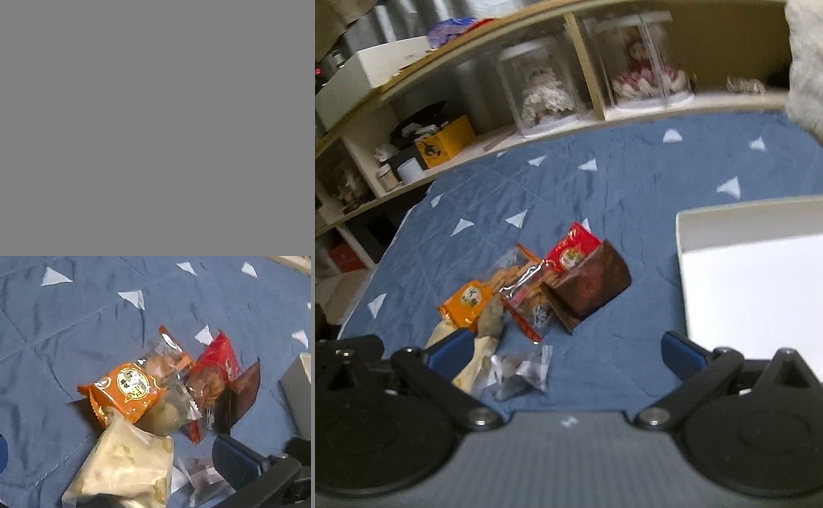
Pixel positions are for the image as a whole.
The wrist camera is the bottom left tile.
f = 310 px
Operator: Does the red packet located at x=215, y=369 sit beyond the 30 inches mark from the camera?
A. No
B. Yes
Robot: A
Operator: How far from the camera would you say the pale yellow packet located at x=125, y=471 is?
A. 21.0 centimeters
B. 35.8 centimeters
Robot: A
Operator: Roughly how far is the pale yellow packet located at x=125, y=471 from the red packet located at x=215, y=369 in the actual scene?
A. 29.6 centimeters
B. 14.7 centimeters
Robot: B
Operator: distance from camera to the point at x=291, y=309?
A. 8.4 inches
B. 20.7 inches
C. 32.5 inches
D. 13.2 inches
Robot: B
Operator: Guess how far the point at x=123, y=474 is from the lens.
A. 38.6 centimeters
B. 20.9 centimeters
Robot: B
